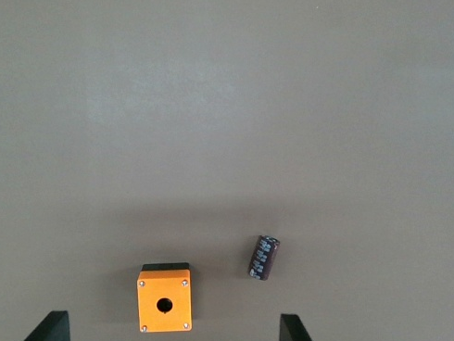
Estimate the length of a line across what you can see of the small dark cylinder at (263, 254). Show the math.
True size ~ 6.5 cm
Opposite edges: (256, 278), (270, 236)
Apparent size = sqrt((270 - 256)**2 + (278 - 236)**2) = 44 px
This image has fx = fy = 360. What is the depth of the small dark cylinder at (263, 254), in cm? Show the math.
Depth = focal length * true size / apparent size = 360 * 6.5 / 44 = 53.2 cm
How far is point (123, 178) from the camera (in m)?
0.527
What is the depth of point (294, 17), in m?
0.505
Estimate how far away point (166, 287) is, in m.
0.490
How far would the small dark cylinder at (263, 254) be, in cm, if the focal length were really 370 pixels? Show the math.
Depth = focal length * true size / apparent size = 370 * 6.5 / 44 = 54.7 cm
